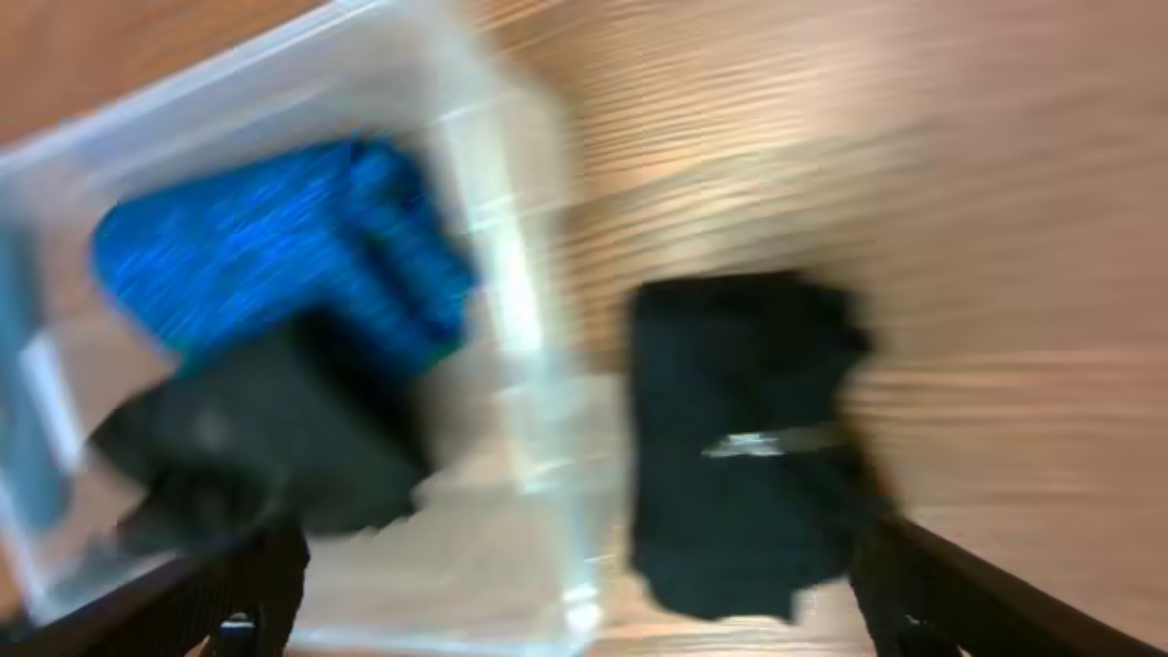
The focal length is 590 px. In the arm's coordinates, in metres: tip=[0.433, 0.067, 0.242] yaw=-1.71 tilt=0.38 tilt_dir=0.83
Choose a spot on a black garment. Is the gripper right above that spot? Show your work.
Black garment: at (749, 345)
Spot straight below the gripper: (711, 313)
Offset right in the image ≈ 0.017 m
Offset up in the image ≈ -0.015 m
Image right, in the arm's axes = (cos(yaw), sin(yaw)) = (cos(-1.71), sin(-1.71)) = (-0.139, -0.990)
Image up, in the arm's axes = (-sin(yaw), cos(yaw)) = (0.990, -0.139)
Move = offset right * image right + offset up * image up = 0.017 * (-0.139, -0.990) + (-0.015) * (0.990, -0.139) = (-0.017, -0.015) m
Goal = tip + move = (0.433, 0.067) + (-0.017, -0.015) = (0.416, 0.052) m
Length of the move = sqrt((-0.017)^2 + (-0.015)^2) = 0.023 m
Lined up (within 0.02 m)? 0.023 >= 0.02, so no
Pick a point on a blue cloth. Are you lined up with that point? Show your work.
Blue cloth: at (302, 234)
Spot straight below the gripper: (711, 313)
Offset right in the image ≈ -0.226 m
Offset up in the image ≈ 0.033 m
Image right, in the arm's axes = (cos(yaw), sin(yaw)) = (cos(-1.71), sin(-1.71)) = (-0.139, -0.990)
Image up, in the arm's axes = (-sin(yaw), cos(yaw)) = (0.990, -0.139)
Move = offset right * image right + offset up * image up = -0.226 * (-0.139, -0.990) + 0.033 * (0.990, -0.139) = (0.064, 0.219) m
Goal = tip + move = (0.433, 0.067) + (0.064, 0.219) = (0.497, 0.286) m
Length of the move = sqrt(0.064^2 + 0.219^2) = 0.228 m
Lined up (within 0.02 m)? 0.228 >= 0.02, so no
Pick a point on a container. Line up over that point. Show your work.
Container: at (468, 583)
Spot straight below the gripper: (711, 313)
Offset right in the image ≈ -0.169 m
Offset up in the image ≈ -0.222 m
Image right, in the arm's axes = (cos(yaw), sin(yaw)) = (cos(-1.71), sin(-1.71)) = (-0.139, -0.990)
Image up, in the arm's axes = (-sin(yaw), cos(yaw)) = (0.990, -0.139)
Move = offset right * image right + offset up * image up = -0.169 * (-0.139, -0.990) + (-0.222) * (0.990, -0.139) = (-0.196, 0.198) m
Goal = tip + move = (0.433, 0.067) + (-0.196, 0.198) = (0.237, 0.265) m
Length of the move = sqrt((-0.196)^2 + 0.198^2) = 0.279 m
Lined up before moving (within 0.02 m)? 0.279 >= 0.02, so no
